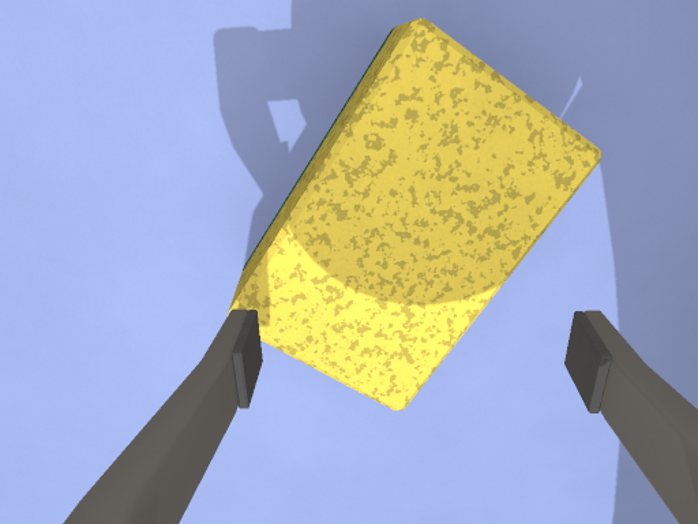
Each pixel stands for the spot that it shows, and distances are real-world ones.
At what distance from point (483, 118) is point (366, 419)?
0.131 metres

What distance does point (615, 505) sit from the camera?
24.4cm

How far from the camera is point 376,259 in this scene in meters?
0.152

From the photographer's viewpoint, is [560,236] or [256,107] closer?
[256,107]

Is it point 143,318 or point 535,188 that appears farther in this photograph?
point 143,318

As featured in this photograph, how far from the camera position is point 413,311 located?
0.159 m

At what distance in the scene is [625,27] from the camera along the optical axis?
0.173 m

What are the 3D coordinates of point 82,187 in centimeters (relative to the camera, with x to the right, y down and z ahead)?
(-8.8, -2.5, 18.1)

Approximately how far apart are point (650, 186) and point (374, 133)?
0.371ft

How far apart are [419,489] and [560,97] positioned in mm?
166

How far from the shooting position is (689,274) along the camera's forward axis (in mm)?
205

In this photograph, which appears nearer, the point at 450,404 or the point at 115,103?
the point at 115,103

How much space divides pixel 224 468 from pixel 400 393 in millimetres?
98

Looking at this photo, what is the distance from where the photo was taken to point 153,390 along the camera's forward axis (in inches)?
8.23

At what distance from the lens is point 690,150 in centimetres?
18.9

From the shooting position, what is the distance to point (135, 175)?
18.0cm

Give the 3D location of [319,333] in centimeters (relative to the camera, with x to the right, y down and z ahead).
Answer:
(-0.9, 2.1, 15.9)

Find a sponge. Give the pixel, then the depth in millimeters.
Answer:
(409, 216), 149 millimeters
